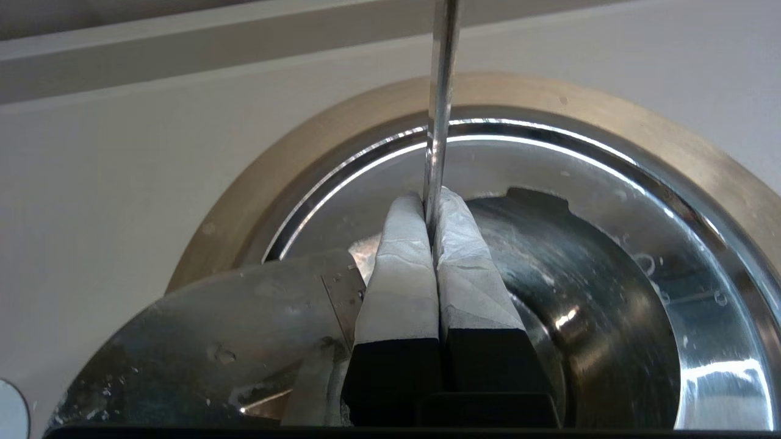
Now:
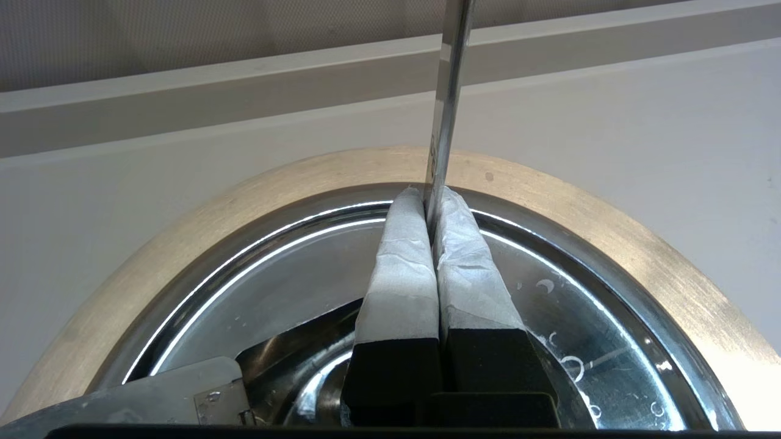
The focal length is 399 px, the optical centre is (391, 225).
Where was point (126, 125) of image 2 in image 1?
[223, 84]
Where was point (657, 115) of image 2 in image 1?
[701, 70]
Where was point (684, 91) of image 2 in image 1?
[730, 47]
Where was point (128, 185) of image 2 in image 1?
[232, 135]
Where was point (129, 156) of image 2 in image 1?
[229, 110]
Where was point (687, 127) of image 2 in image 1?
[731, 81]
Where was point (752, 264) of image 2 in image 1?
out of view
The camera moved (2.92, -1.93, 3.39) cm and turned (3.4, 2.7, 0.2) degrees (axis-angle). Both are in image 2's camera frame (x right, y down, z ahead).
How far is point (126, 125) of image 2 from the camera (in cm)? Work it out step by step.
In image 1: (223, 84)
Lens distortion: small
With the camera's turn undone = (223, 84) rotated by (-3.4, -2.7, -0.2) degrees = (203, 108)
Parallax in x = 203 - 126 = 77 px
Pixels from centre = 203 - 391 = -188 px
Depth = (focal length × move right - pixels from centre × move ahead) / parallax = (399 × 2.92 - (-188) × 3.39) / 77 = (1165.08 - (-637.32)) / 77 = 1802.4 / 77 = 23.4 cm
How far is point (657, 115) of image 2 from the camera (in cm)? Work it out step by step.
In image 1: (701, 70)
Lens distortion: small
With the camera's turn undone = (701, 70) rotated by (-3.4, -2.7, -0.2) degrees = (666, 100)
Parallax in y = 100 - 115 = -15 px
Pixels from centre = 100 - 225 = -125 px
Depth = (focal length × move down - pixels from centre × move ahead) / parallax = (399 × (-1.93) - (-125) × 3.39) / (-15) = (-770.07 - (-423.75)) / (-15) = -346.32 / (-15) = 23.1 cm
